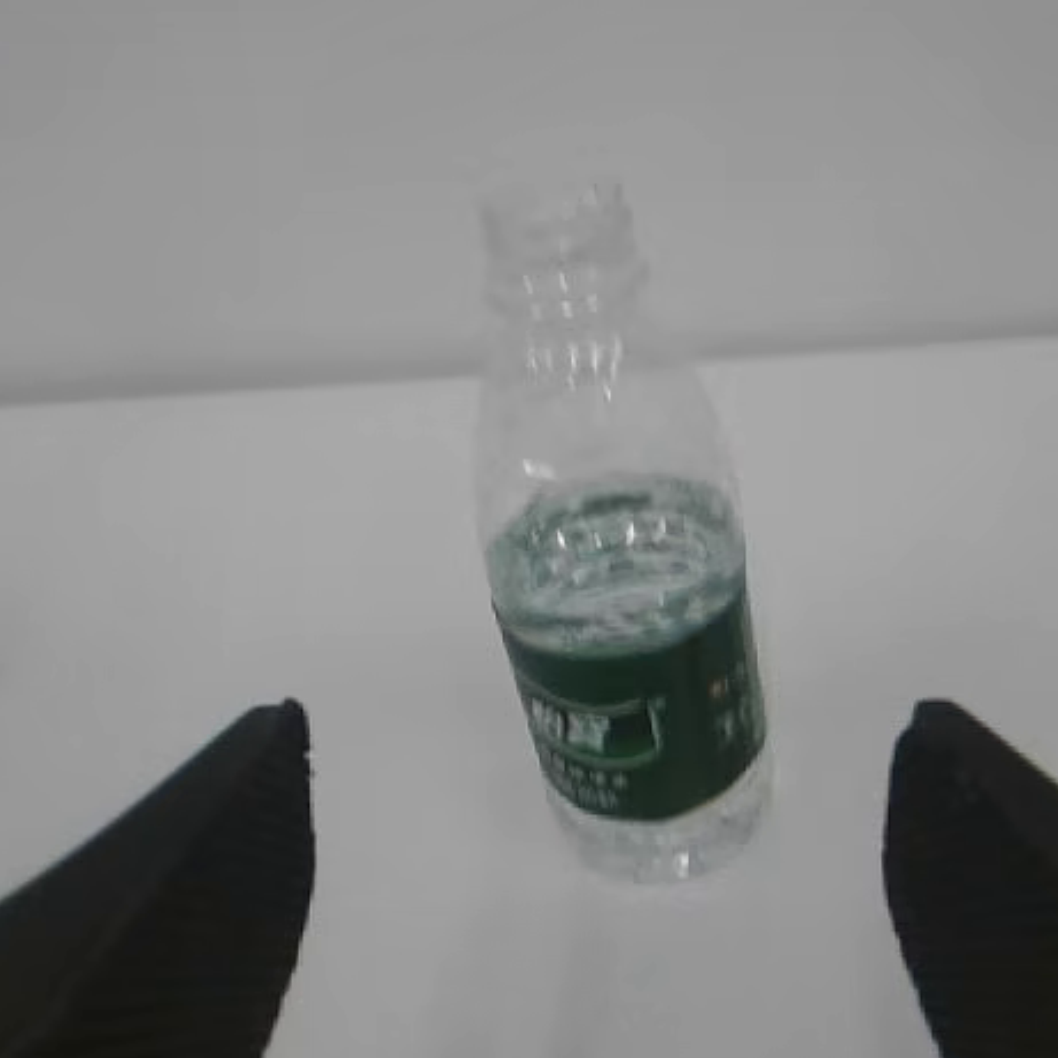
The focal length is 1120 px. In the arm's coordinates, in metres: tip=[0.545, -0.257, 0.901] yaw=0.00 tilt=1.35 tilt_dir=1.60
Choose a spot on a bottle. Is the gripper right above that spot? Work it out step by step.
Bottle: pixel (604, 483)
Spot straight below the gripper: below the image
Offset right in the image ≈ 0.000 m
Offset up in the image ≈ 0.108 m
Image right, in the arm's axes = (cos(yaw), sin(yaw)) = (cos(0.00), sin(0.00)) = (1.000, 0.000)
Image up, in the arm's axes = (-sin(yaw), cos(yaw)) = (0.000, 1.000)
Move = offset right × image right + offset up × image up = 0.000 × (1.000, 0.000) + 0.108 × (0.000, 1.000) = (0.000, 0.108) m
Goal = tip + move = (0.545, -0.257) + (0.000, 0.108) = (0.545, -0.149) m
Length of the move = √(0.000² + 0.108²) = 0.108 m
Lined up (within 0.02 m)? 0.108 ≥ 0.02, so no
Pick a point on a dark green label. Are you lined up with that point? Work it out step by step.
Dark green label: pixel (639, 735)
Spot straight below the gripper: below the image
Offset right in the image ≈ 0.002 m
Offset up in the image ≈ 0.088 m
Image right, in the arm's axes = (cos(yaw), sin(yaw)) = (cos(0.00), sin(0.00)) = (1.000, 0.000)
Image up, in the arm's axes = (-sin(yaw), cos(yaw)) = (0.000, 1.000)
Move = offset right × image right + offset up × image up = 0.002 × (1.000, 0.000) + 0.088 × (0.000, 1.000) = (0.002, 0.088) m
Goal = tip + move = (0.545, -0.257) + (0.002, 0.088) = (0.547, -0.169) m
Length of the move = √(0.002² + 0.088²) = 0.088 m
Lined up (within 0.02 m)? 0.088 ≥ 0.02, so no
